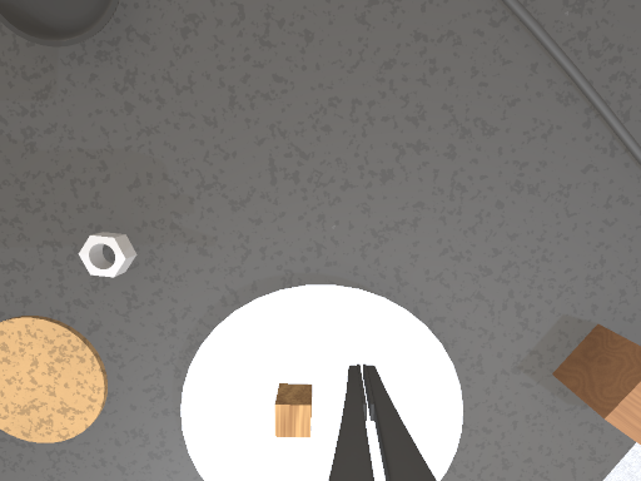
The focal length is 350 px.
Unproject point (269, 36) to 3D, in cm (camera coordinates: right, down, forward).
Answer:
(-3.0, -12.2, 20.9)

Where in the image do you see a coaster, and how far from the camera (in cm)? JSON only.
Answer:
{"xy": [48, 380], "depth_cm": 24.4}

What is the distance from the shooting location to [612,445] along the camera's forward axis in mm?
255

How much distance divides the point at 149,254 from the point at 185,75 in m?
0.12

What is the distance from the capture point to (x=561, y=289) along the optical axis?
235 mm

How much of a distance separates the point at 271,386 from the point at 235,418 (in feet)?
0.11

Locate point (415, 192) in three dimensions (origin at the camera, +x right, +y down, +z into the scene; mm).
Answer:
(61, -31, 224)

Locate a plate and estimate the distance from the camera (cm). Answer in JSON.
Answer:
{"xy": [319, 358], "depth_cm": 24.0}

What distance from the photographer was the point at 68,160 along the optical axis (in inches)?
8.74

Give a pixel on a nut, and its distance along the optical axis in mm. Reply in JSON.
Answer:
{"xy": [98, 258], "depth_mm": 227}

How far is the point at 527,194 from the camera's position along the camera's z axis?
224mm

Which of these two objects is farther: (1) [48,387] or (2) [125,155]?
(1) [48,387]

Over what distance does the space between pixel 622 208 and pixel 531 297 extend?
8.0cm

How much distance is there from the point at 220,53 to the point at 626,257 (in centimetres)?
29.1

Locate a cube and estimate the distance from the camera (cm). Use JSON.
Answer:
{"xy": [293, 411], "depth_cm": 22.2}

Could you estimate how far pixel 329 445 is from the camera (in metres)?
0.25

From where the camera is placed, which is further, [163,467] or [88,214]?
[163,467]

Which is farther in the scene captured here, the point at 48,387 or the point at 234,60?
the point at 48,387

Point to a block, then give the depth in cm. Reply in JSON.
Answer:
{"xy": [607, 378], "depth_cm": 21.2}

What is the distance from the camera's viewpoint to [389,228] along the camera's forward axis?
22.8 centimetres

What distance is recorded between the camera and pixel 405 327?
0.737 ft

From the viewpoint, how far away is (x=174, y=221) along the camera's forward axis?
228mm
